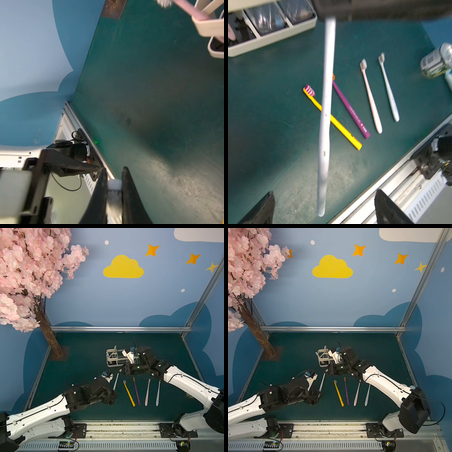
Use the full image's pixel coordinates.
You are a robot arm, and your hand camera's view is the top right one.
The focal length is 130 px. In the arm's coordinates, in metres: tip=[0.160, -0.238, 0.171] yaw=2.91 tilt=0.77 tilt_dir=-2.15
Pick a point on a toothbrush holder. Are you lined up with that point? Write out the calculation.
Toothbrush holder: pixel (268, 39)
Spot straight below the gripper: (299, 169)
Error right in the image: about -0.075 m
Error up in the image: about 0.241 m
Image right, in the arm's axes = (cos(yaw), sin(yaw)) = (cos(2.91), sin(2.91)) = (-0.973, 0.230)
Image up, in the arm's axes = (-sin(yaw), cos(yaw)) = (-0.230, -0.973)
Move = error right * image right + error up * image up = -0.075 * (-0.973, 0.230) + 0.241 * (-0.230, -0.973) = (0.018, -0.252) m
New position = tip + move = (0.160, -0.238) + (0.018, -0.252) = (0.178, -0.490) m
Length of the move = sqrt(0.018^2 + (-0.252)^2) = 0.253 m
Lined up (within 0.02 m)? 0.253 >= 0.02, so no
